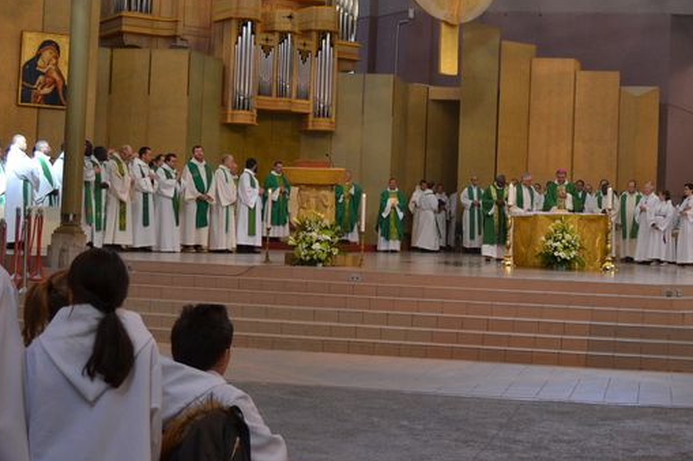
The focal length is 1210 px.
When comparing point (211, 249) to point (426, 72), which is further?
point (426, 72)

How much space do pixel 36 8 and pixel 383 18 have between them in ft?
25.4

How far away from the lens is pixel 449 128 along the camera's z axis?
2228 cm

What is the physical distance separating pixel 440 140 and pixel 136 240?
22.6 feet

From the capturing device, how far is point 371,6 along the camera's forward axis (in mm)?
24228

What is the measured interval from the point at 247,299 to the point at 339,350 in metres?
1.51

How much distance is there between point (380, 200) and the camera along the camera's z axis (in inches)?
820

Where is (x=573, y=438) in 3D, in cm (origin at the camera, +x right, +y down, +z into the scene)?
(142, 130, 747)

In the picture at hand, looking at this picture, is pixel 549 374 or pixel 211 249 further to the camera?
pixel 211 249

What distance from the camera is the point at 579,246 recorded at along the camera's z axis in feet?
51.4

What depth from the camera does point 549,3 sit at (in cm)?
2371

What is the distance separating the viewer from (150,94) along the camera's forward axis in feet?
63.6

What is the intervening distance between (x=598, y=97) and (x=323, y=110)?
5.01m

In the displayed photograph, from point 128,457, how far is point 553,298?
33.1 ft

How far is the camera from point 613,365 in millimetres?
11486

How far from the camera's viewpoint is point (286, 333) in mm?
12387

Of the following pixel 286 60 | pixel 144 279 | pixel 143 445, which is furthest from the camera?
pixel 286 60

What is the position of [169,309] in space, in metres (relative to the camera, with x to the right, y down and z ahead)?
(-1.85, 0.83, 12.88)

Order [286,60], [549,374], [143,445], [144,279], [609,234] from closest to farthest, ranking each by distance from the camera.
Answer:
[143,445] → [549,374] → [144,279] → [609,234] → [286,60]

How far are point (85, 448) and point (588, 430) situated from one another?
17.1 ft

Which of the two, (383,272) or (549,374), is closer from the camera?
(549,374)

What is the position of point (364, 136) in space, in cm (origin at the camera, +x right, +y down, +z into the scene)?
(31, -164, 2102)

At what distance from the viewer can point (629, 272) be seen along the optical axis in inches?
658
